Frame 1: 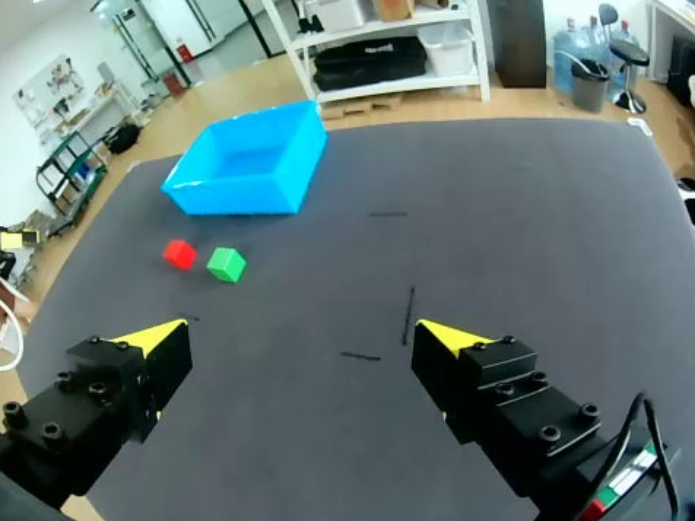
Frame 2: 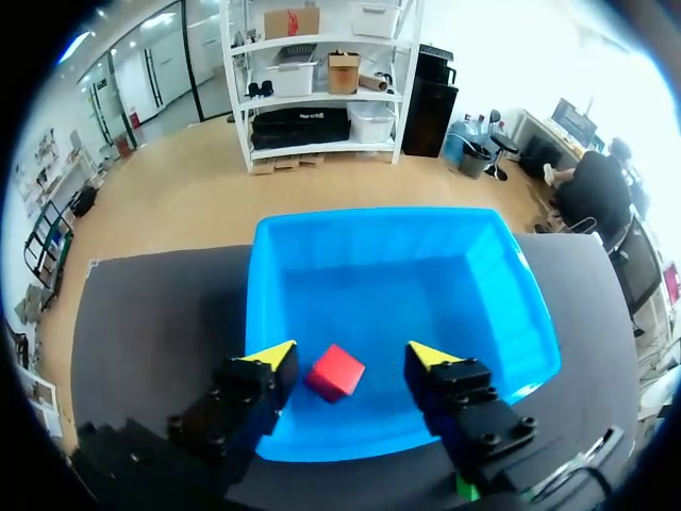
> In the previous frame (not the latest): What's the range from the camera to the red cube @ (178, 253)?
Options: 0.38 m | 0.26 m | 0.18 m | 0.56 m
0.38 m
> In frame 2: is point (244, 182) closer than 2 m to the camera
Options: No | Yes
Yes
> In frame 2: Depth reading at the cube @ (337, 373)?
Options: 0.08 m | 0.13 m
0.13 m
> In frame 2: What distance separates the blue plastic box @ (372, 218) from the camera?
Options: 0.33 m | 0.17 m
0.17 m
